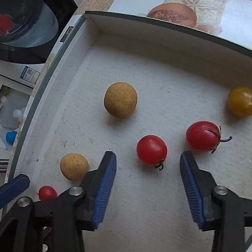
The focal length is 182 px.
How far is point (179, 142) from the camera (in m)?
0.135
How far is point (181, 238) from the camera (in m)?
0.118
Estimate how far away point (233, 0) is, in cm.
15.0
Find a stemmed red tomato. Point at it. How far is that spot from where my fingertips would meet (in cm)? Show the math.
Where the fingertips would meet: at (148, 160), depth ≈ 12.9 cm
Stemmed red tomato: at (203, 136), depth ≈ 11.3 cm
Forward = object depth - fingertip depth = 11.3 - 12.9 = -1.6 cm
Right of the fingertips ≈ 3.6 cm
Down from the fingertips ≈ -2.0 cm
Total distance = √(forward² + right² + down²) = √((-1.6)² + 3.6² + (-2.0)²) = 4.4 cm
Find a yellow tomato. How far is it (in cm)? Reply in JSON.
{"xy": [242, 102], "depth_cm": 11.2}
